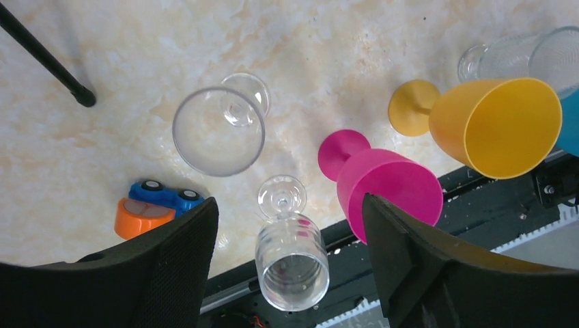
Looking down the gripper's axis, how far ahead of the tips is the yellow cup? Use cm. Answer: 13.0 cm
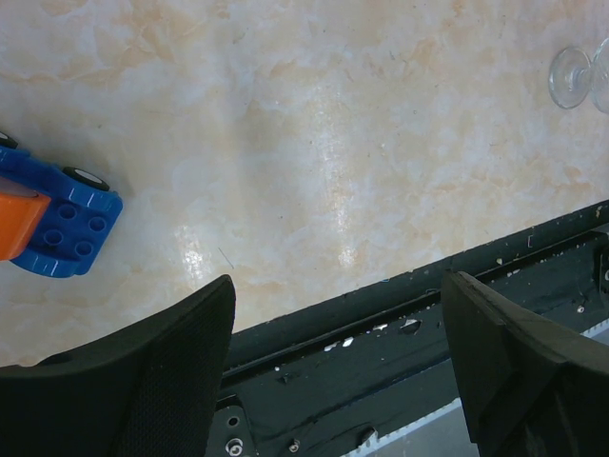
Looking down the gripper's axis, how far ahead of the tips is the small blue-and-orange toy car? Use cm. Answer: 4.6 cm
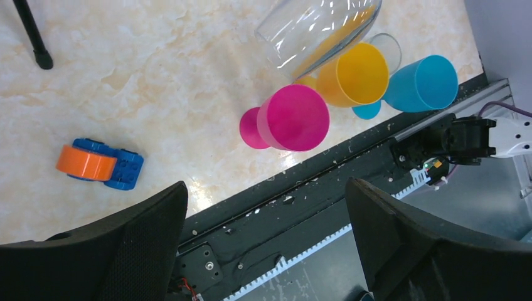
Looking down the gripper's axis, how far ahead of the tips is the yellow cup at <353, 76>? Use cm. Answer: 25.8 cm
